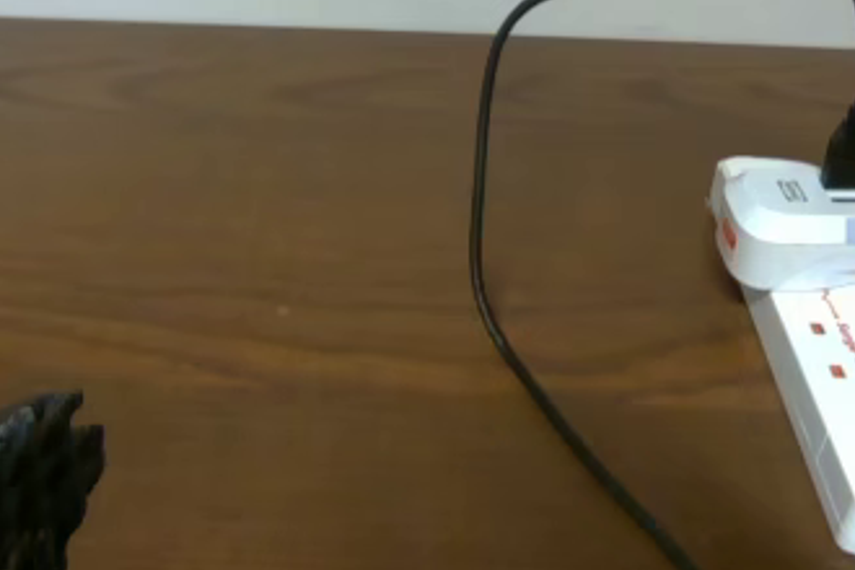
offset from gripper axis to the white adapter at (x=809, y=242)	right: 12.6 cm and down: 9.3 cm
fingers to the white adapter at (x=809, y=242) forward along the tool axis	21.4 cm
